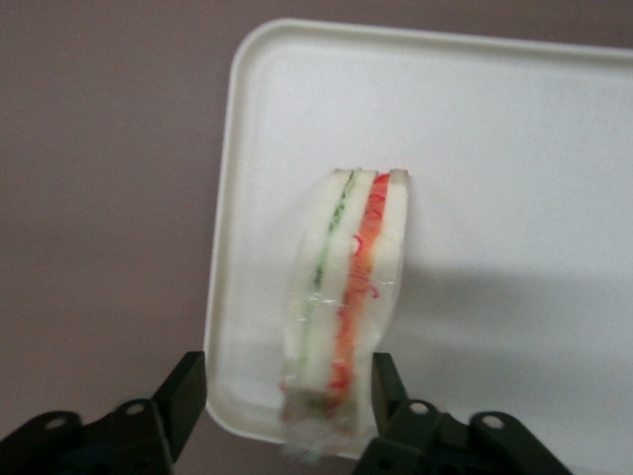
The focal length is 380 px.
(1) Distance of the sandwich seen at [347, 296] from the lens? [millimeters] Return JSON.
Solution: {"answer_mm": 165}
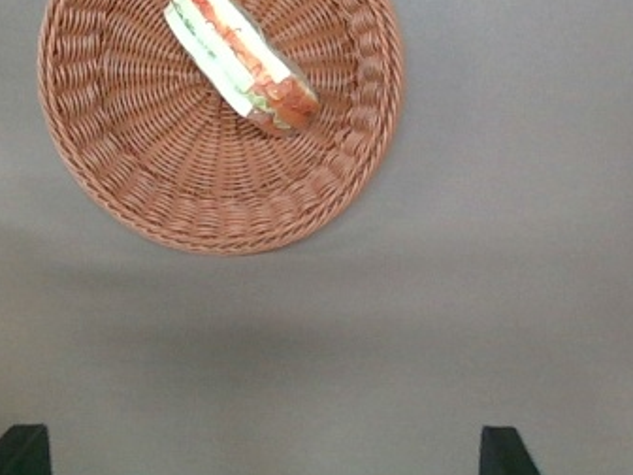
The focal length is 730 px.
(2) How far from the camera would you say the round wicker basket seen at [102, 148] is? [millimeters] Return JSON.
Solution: {"answer_mm": 624}
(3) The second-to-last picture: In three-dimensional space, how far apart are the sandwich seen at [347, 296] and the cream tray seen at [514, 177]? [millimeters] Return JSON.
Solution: {"answer_mm": 137}
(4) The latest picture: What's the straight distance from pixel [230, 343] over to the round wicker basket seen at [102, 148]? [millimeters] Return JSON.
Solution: {"answer_mm": 215}
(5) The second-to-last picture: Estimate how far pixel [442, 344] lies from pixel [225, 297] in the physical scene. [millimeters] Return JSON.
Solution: {"answer_mm": 146}
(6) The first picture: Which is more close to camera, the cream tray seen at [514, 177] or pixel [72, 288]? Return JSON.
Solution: {"answer": "cream tray seen at [514, 177]"}
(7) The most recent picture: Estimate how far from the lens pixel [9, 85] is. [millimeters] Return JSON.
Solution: {"answer_mm": 635}
